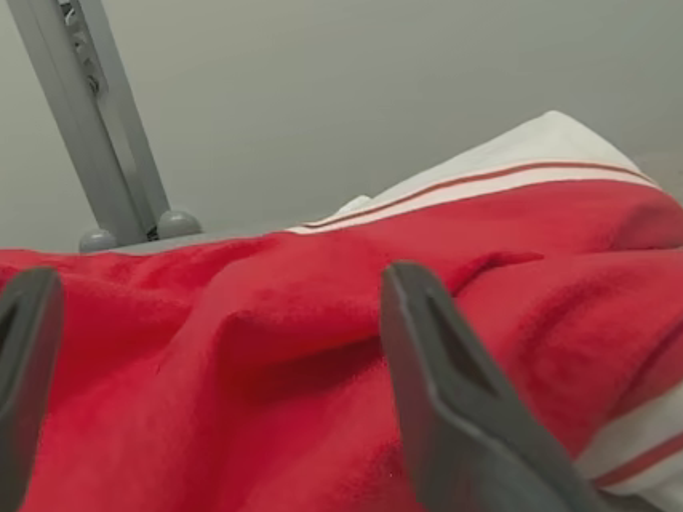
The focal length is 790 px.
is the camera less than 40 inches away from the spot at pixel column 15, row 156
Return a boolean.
True

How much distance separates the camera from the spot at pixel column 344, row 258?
It's 9.4 inches away.

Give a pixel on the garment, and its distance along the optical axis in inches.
column 242, row 413, 8.5 inches

